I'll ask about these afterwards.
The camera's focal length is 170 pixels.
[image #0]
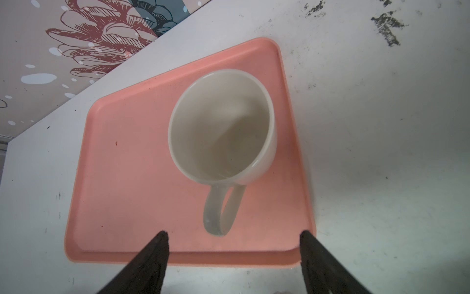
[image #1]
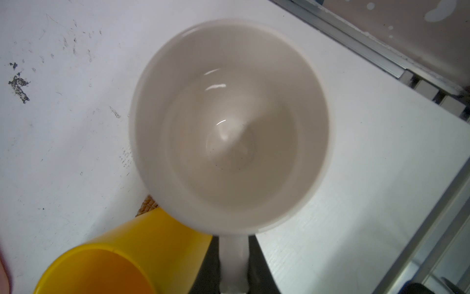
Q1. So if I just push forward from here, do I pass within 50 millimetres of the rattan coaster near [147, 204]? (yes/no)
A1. No.

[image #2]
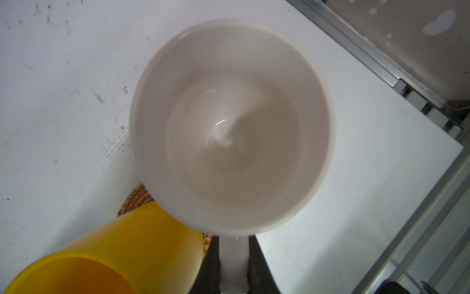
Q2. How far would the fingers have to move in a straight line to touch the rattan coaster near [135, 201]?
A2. Approximately 131 millimetres.

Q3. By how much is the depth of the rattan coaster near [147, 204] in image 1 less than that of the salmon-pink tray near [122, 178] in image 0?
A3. 87 millimetres.

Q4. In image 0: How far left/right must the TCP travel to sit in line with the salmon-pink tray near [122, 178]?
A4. 184 millimetres to the left.

